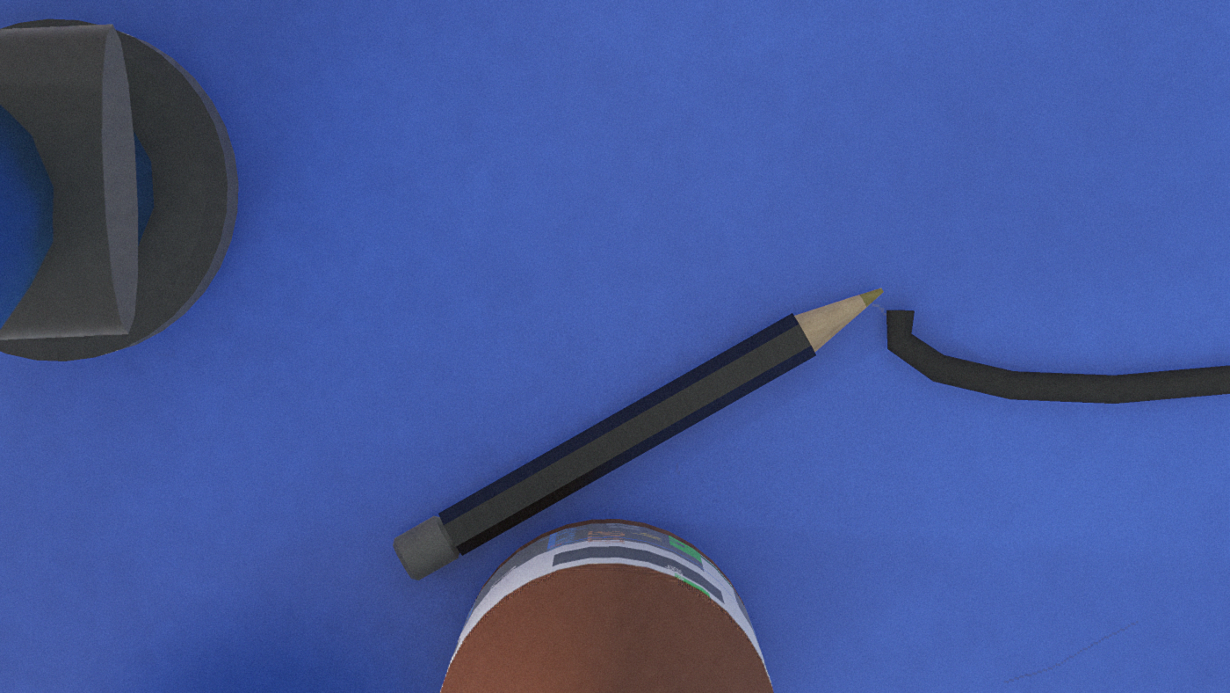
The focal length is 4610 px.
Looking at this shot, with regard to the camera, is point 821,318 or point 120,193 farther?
point 821,318

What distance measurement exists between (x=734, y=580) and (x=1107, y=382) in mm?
88

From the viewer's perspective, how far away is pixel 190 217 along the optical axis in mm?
931

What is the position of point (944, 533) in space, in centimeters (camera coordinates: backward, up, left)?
(-96.8, -3.9, -6.9)

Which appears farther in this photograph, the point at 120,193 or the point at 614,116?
the point at 614,116

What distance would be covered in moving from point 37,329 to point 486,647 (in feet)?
0.331

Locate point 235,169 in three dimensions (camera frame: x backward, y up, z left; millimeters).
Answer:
(-957, 37, 79)

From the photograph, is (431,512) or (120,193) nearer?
(120,193)

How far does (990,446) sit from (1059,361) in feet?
0.075

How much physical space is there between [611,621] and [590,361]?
0.162 meters

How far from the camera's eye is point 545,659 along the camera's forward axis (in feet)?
2.638

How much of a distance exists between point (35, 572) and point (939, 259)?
201 mm

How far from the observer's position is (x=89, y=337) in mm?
932

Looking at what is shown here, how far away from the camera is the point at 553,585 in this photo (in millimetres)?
825

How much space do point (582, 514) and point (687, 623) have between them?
152mm

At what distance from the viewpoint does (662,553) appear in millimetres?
894

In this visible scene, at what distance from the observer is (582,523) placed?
37.80 inches

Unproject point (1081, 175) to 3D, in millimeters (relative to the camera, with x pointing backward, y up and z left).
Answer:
(-965, 36, -98)

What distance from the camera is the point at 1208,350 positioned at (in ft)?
3.171

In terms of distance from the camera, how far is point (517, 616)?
0.821 m

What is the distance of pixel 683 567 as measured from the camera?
88.0 centimetres
